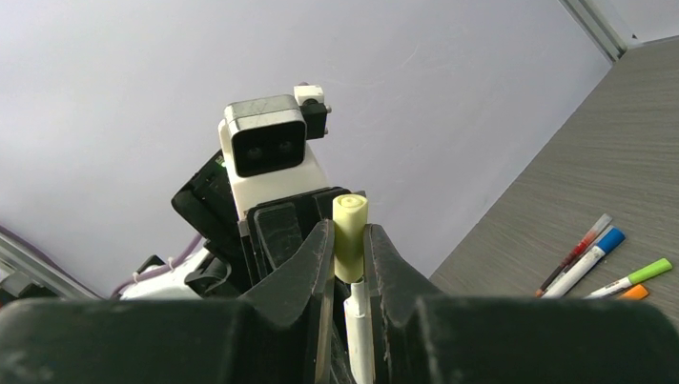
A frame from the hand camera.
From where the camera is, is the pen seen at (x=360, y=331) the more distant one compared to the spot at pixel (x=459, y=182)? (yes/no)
No
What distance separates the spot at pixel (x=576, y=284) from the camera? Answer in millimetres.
I'd estimate 492 mm.
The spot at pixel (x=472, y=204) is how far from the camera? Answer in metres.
The camera is 0.820 m from the spot at pixel (x=472, y=204).
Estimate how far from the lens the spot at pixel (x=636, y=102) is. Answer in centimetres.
Depth: 63.4 cm.
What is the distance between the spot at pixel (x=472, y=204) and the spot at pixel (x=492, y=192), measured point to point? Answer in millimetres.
It comes to 49 mm.
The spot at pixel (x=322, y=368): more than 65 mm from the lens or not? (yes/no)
Yes
